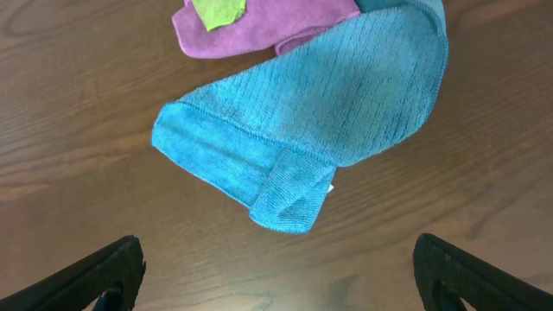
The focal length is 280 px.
Getting the fingertips onto the green cloth at pixel <212, 14> requires moving 62 mm left, 82 mm up and 233 mm forward.
The side of the gripper that the blue cloth at pixel <292, 119> is on is the right.
Counting only the direction the gripper points, the blue cloth at pixel <292, 119> is ahead of the jaw tips by 181 mm.
